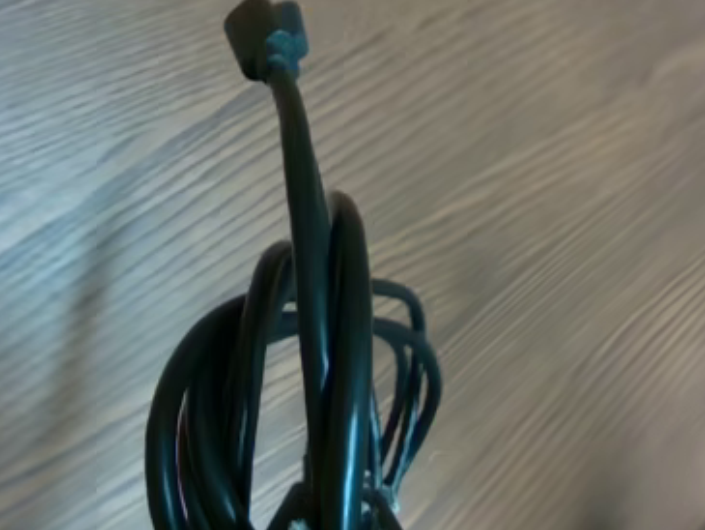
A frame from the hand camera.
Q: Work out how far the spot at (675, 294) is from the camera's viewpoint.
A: Around 0.550 m
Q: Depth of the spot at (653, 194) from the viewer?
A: Around 0.553 m
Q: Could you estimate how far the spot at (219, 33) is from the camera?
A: Around 0.380 m
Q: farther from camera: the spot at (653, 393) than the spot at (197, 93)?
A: Yes
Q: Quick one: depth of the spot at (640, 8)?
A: Around 0.575 m
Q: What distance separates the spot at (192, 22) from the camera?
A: Around 0.373 m
